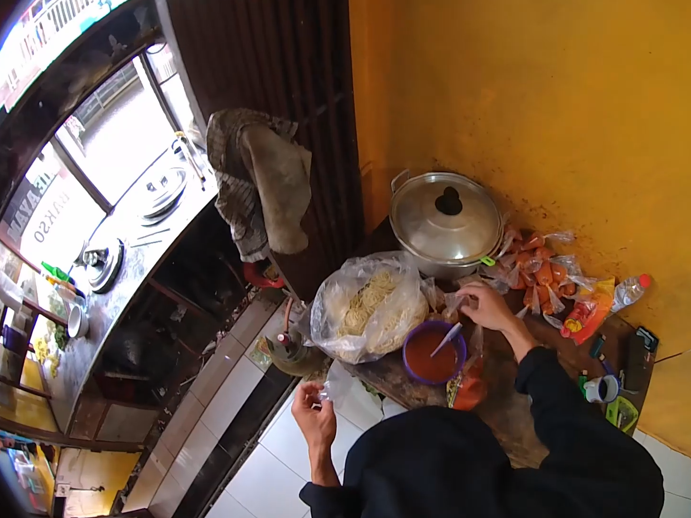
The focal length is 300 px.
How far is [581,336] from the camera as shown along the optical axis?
1.729ft

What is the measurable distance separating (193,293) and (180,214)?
1.931 feet

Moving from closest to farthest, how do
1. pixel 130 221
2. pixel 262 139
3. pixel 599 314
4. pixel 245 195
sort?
pixel 262 139 < pixel 245 195 < pixel 599 314 < pixel 130 221

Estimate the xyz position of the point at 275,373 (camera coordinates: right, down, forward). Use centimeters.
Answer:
(-37.2, 56.5, 137.7)

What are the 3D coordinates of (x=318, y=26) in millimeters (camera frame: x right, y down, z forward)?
(-70, -400, 393)

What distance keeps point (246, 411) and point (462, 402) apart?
117.8cm

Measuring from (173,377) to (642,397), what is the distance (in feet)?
7.757

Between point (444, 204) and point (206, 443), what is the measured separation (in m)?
1.662

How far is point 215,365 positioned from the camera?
1599mm

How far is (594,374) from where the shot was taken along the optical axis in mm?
494

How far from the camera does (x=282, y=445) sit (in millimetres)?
1186

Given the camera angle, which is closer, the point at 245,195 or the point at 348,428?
the point at 245,195

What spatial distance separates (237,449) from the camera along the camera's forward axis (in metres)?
1.206

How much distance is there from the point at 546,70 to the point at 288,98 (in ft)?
1.489

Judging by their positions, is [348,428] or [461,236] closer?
[461,236]

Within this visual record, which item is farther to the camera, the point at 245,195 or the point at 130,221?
the point at 130,221

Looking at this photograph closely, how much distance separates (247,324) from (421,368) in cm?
137.6

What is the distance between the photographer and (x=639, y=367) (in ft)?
1.462

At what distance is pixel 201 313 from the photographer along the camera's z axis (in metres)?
1.637

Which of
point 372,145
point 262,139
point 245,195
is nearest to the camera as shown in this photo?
point 262,139

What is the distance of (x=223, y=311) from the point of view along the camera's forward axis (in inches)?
65.57

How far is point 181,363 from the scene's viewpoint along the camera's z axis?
162.4 centimetres

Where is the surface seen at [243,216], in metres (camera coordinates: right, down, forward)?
(-0.172, -0.070, 0.469)
